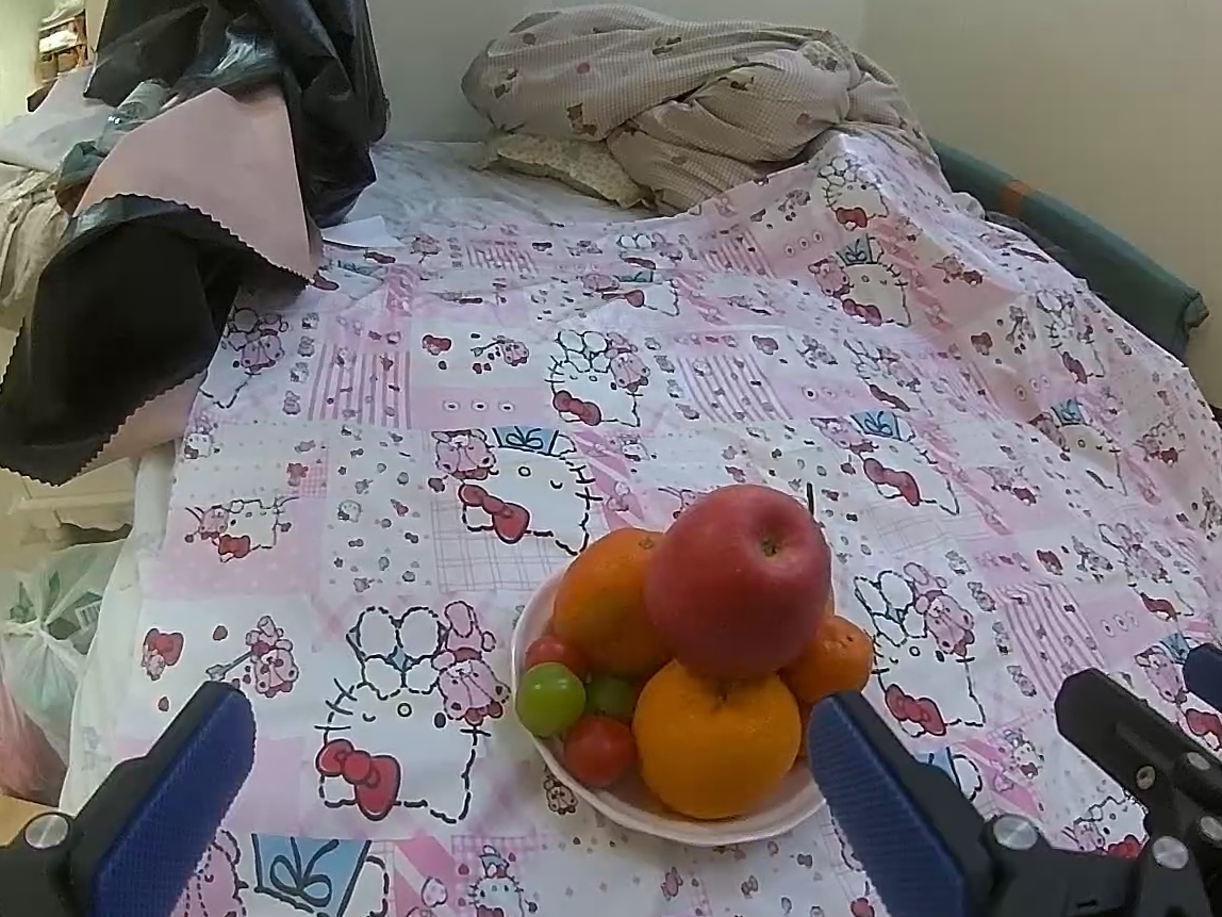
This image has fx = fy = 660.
Tell me how far it is between the plastic bag at 2,660 and the pink cartoon-print bedsheet at 631,375. Answer in a sentence.
The pink cartoon-print bedsheet at 631,375 lies at a distance from the plastic bag at 2,660 of about 74.0 cm.

Tell me how far it is between the green fruit at 550,698 and the crumpled blanket at 686,98. Answer in a sentence.
The crumpled blanket at 686,98 lies at a distance from the green fruit at 550,698 of about 100.8 cm.

Tell me how far it is between the white bowl at 694,822 and the red apple at 738,583. Answer in a sentence.
The red apple at 738,583 lies at a distance from the white bowl at 694,822 of about 12.1 cm.

More than 6.4 cm wide: is that true of the green fruit at 550,698? Write 1 for yes and 0 for no.
0

How far into the scene is the red apple at 738,583, counting from the camera? Answer in a sentence.
The red apple at 738,583 has a depth from the camera of 24.3 cm.

Identify the one closer to the camera: the white bowl at 694,822 or the pink cartoon-print bedsheet at 631,375. Answer in a sentence.
Between the white bowl at 694,822 and the pink cartoon-print bedsheet at 631,375, the one closer to the camera is the white bowl.

